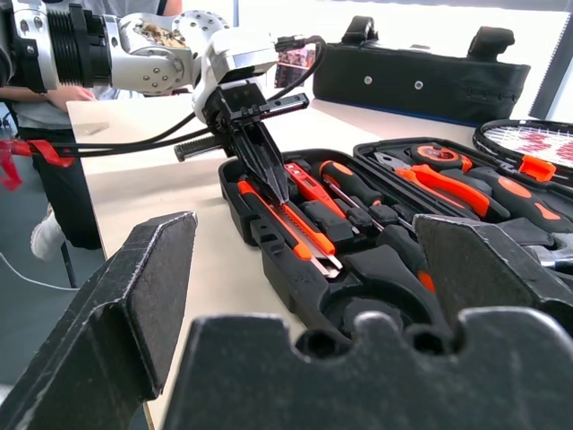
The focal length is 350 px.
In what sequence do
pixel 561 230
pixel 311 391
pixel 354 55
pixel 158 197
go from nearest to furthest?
1. pixel 311 391
2. pixel 561 230
3. pixel 158 197
4. pixel 354 55

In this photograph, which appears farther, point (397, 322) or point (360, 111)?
point (360, 111)

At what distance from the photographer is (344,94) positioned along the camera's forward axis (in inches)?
24.01

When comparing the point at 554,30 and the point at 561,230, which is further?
the point at 554,30

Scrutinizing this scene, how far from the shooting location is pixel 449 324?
3.41 inches

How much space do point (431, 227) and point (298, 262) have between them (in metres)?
0.131

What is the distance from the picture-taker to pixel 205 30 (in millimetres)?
302

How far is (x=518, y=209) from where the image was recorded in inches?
11.13

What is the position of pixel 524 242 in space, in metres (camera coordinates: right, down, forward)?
(0.164, 0.020, 0.236)

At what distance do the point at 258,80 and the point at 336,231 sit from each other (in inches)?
5.35

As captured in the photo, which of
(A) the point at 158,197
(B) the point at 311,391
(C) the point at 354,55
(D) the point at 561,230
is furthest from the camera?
(C) the point at 354,55

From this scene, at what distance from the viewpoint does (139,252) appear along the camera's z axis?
2.67 inches

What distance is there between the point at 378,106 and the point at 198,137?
32.7cm

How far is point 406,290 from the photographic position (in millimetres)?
197

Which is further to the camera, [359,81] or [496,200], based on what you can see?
[359,81]

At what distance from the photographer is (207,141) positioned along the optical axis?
328mm

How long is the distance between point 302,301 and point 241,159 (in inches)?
5.48

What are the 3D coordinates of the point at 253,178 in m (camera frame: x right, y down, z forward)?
(-0.023, -0.028, 0.293)

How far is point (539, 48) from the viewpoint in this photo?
636 millimetres

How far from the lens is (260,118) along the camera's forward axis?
11.27 inches

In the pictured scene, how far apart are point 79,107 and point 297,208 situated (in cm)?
52.1

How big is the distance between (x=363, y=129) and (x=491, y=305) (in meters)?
0.489

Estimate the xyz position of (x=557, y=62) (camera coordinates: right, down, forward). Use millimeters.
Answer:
(486, -264, 618)
